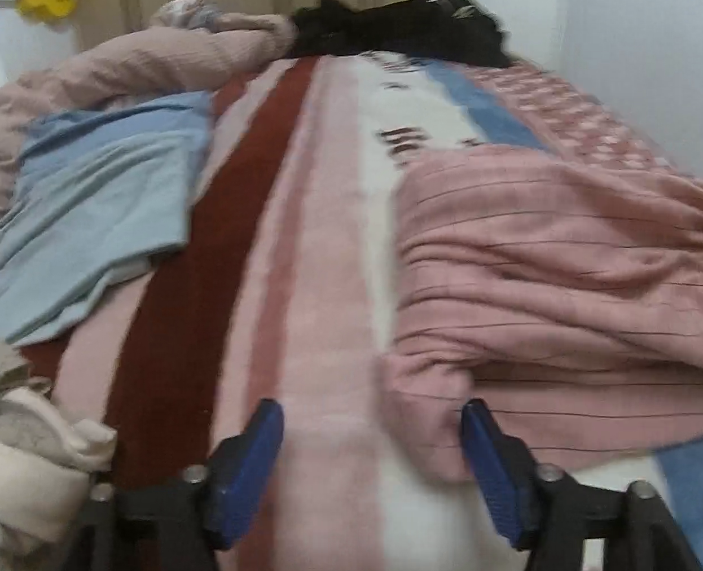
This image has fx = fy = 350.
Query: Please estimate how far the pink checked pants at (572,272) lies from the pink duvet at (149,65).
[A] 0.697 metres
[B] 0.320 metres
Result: [A] 0.697 metres
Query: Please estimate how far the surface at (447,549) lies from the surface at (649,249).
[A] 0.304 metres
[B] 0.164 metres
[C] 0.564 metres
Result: [B] 0.164 metres
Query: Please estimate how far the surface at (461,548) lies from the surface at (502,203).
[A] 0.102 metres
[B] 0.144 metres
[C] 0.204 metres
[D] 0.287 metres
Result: [B] 0.144 metres
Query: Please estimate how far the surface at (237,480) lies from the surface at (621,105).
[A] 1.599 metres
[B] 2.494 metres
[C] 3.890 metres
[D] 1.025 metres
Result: [B] 2.494 metres
